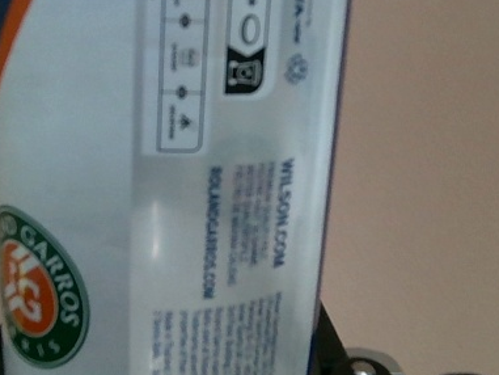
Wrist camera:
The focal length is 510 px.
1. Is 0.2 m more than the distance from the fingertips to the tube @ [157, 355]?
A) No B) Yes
B
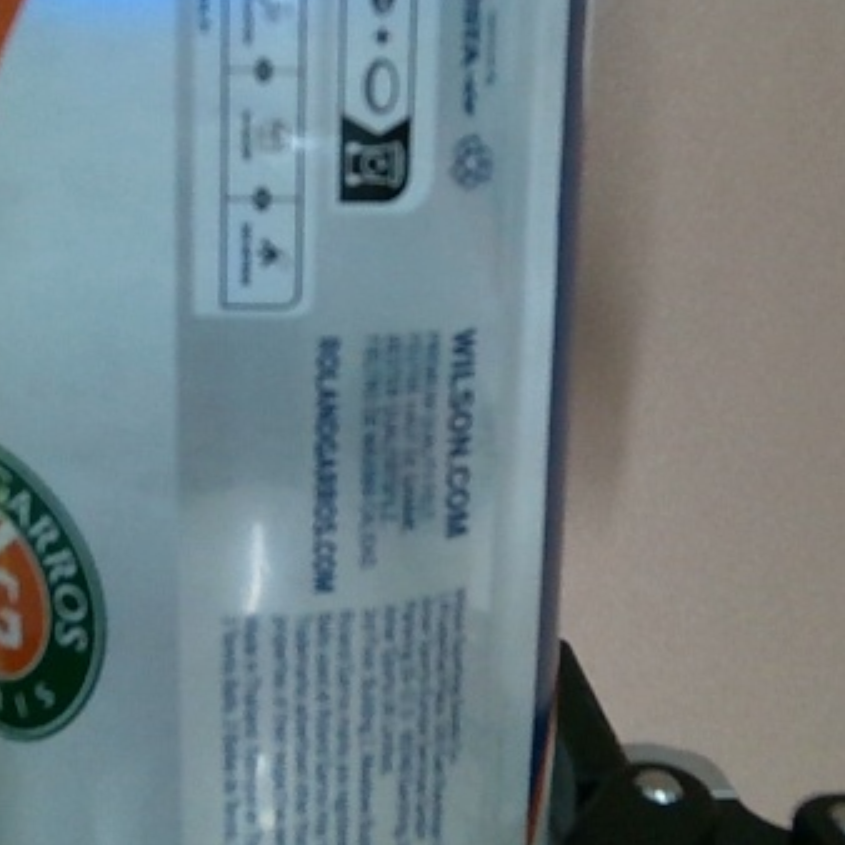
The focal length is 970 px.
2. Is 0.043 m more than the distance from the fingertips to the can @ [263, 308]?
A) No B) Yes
A
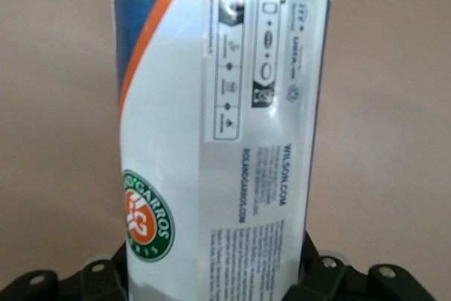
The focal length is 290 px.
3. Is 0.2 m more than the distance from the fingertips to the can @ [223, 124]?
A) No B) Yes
B
